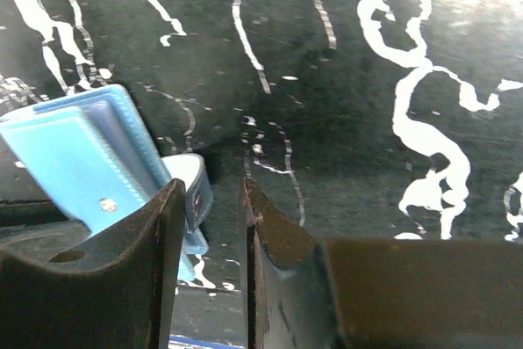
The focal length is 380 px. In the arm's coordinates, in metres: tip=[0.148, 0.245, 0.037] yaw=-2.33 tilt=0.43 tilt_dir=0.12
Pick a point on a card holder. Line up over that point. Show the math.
Card holder: pixel (79, 140)
Where the gripper would land: (229, 151)
Error right in the image ≈ -0.056 m
Error up in the image ≈ 0.011 m
Image right, in the arm's axes = (cos(yaw), sin(yaw)) = (cos(-2.33), sin(-2.33)) = (-0.688, -0.725)
Image up, in the arm's axes = (-sin(yaw), cos(yaw)) = (0.725, -0.688)
Move = error right × image right + error up × image up = -0.056 × (-0.688, -0.725) + 0.011 × (0.725, -0.688) = (0.047, 0.033) m
New position = tip + move = (0.148, 0.245) + (0.047, 0.033) = (0.195, 0.278) m
Length of the move = √(0.047² + 0.033²) = 0.057 m
Already lined up (within 0.02 m)? 0.057 ≥ 0.02, so no
